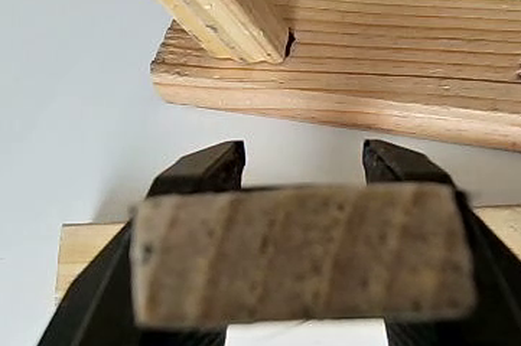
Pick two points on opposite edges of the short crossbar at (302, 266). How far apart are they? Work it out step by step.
Real span ≈ 1.7 cm
Opposite edges: (299, 185), (304, 320)
Apparent span = √((304 − 299)² + (320 − 185)²) = 135 px
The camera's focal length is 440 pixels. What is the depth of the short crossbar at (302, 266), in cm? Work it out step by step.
Depth = focal length × real span ÷ apparent span = 440 × 1.7 ÷ 135 = 5.5 cm
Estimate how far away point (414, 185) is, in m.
0.062
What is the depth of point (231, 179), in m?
0.088
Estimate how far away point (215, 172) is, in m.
0.081
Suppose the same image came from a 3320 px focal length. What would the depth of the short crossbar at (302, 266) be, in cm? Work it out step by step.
Depth = focal length × real span ÷ apparent span = 3320 × 1.7 ÷ 135 = 41.8 cm
